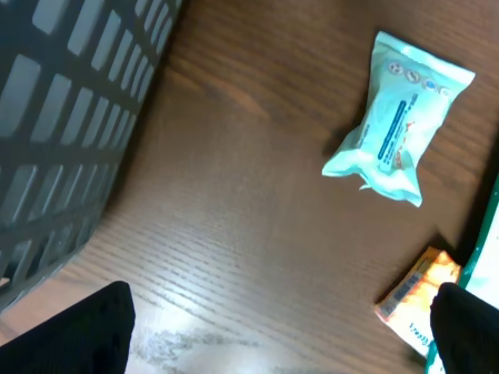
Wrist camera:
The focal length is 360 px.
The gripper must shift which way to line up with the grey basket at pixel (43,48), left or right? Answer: left
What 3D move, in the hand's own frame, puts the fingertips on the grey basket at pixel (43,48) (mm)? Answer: 76 to the left, 58 up, 52 forward
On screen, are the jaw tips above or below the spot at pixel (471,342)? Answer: Above.
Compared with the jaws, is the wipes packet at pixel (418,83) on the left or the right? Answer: right
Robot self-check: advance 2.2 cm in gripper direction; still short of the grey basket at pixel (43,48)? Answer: Yes.
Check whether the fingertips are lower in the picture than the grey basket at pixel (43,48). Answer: Yes.
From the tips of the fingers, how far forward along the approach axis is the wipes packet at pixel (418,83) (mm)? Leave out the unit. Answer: 216
